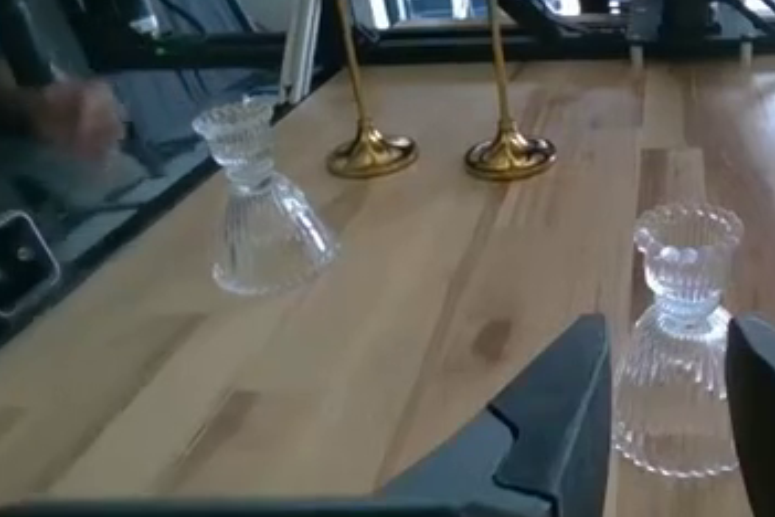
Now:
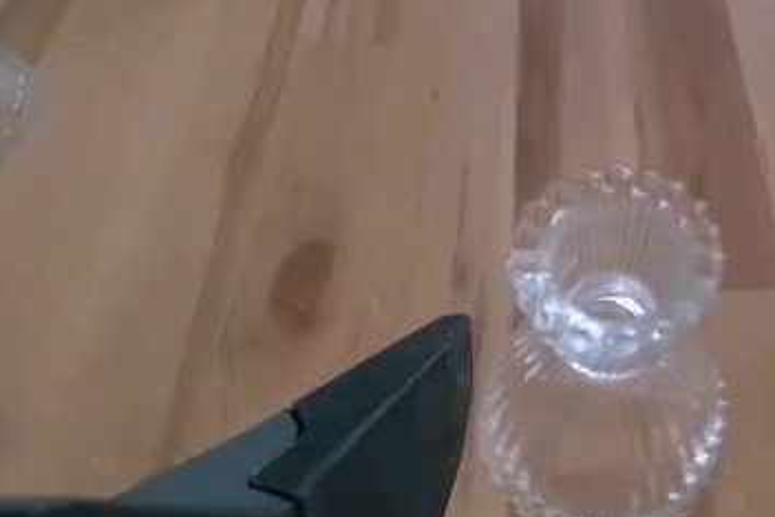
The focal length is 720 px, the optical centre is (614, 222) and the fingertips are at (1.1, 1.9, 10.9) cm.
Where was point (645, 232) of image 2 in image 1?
[703, 228]
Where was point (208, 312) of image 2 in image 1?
[435, 352]
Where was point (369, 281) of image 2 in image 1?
[536, 339]
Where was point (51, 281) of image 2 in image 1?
[342, 334]
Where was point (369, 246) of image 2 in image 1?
[536, 322]
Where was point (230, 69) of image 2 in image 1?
[452, 239]
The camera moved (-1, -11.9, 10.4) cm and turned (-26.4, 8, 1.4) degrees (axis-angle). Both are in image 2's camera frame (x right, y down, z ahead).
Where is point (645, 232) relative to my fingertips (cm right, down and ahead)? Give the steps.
In image 1: (703, 228)
Lens distortion: small
Corrected for the turn = (703, 228) rotated by (26.4, -8, -1.4) degrees = (600, -128)
Parallax in y = -128 - 232 = -360 px
Pixels from centre = -128 - 222 = -350 px
Depth = (focal length × move down - pixels from centre × move ahead) / parallax = (720 × (-11.9) - (-350) × 10.4) / (-360) = (-8568 - (-3640)) / (-360) = -4928 / (-360) = 13.7 cm
Right of the camera = (x - centre x) × depth / focal length = (645 - 614) × 13.7 / 720 = 0.6 cm
Down from the camera = (y - centre y) × depth / focal length = (232 - 222) × 13.7 / 720 = 0.2 cm
From the fingertips = (right, down, depth) - fingertips = (0.6, 0.2, 13.7) - (1.1, 1.9, 10.9) = (-0.5, -1.7, 2.8) cm
Between the fingers? no
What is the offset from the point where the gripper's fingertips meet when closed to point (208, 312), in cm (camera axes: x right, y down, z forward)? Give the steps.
In image 1: (435, 352)
Lens distortion: small
Corrected for the turn = (435, 352) rotated by (26.4, -8, -1.4) degrees = (316, 17)
Parallax in y = 17 - 312 = -295 px
Pixels from centre = 17 - 222 = -205 px
Depth = (focal length × move down - pixels from centre × move ahead) / parallax = (720 × (-11.9) - (-205) × 10.4) / (-295) = (-8568 - (-2132)) / (-295) = -6436 / (-295) = 21.8 cm
Right of the camera = (x - centre x) × depth / focal length = (208 - 614) × 21.8 / 720 = -12.3 cm
Down from the camera = (y - centre y) × depth / focal length = (312 - 222) × 21.8 / 720 = 2.7 cm
From the fingertips = (right, down, depth) - fingertips = (-12.3, 2.7, 21.8) - (1.1, 1.9, 10.9) = (-13.4, 0.8, 10.9) cm
Between the fingers? no
